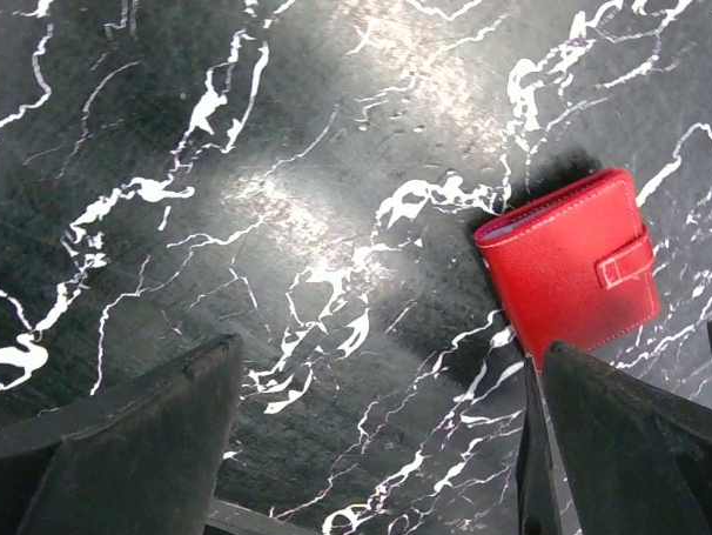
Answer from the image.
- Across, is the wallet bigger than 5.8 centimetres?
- yes
